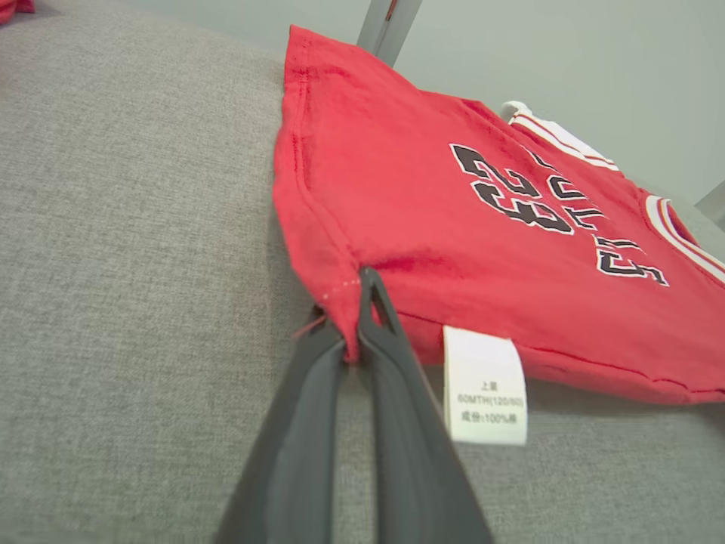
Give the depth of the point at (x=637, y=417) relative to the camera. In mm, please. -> 198 mm
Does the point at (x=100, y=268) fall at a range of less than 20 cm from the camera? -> yep
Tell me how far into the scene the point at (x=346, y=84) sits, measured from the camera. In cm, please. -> 27.6 cm
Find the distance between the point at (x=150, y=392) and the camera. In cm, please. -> 11.7 cm
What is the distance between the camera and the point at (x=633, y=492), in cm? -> 17.2 cm
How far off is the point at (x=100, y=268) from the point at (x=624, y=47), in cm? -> 90.0 cm
